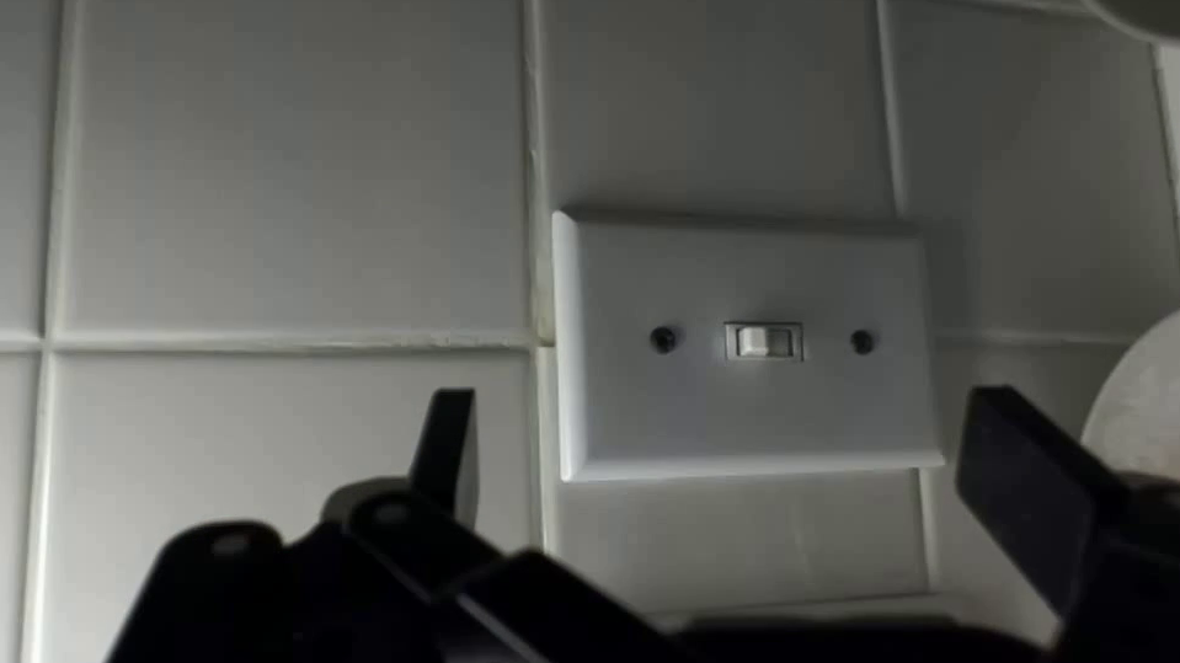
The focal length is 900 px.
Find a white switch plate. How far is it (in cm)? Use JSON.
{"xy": [682, 412], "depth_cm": 23.3}
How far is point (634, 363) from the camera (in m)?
0.23
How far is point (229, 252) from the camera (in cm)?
21.2
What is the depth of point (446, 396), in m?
0.15
